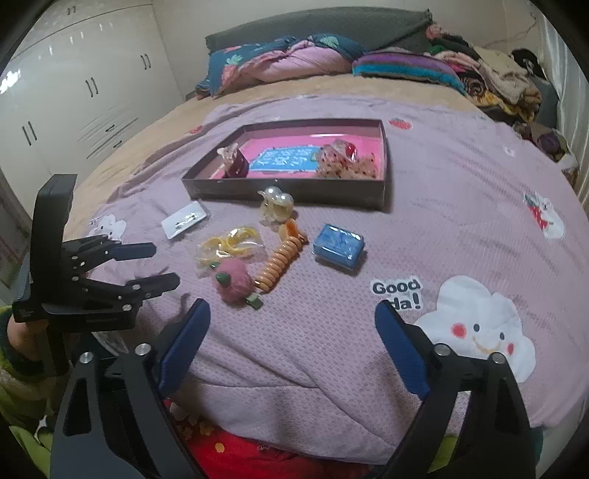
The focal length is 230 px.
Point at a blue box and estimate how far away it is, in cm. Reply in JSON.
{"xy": [340, 247], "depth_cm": 20.4}
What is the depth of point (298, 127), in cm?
42.6
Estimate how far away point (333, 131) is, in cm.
40.7
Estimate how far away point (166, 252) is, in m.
0.269
